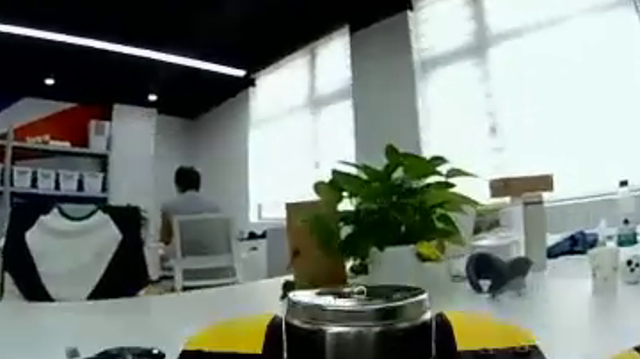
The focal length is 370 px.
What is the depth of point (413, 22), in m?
2.878
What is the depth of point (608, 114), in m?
1.860
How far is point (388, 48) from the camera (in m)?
3.009
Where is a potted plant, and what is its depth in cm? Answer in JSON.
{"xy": [388, 217], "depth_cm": 84.0}
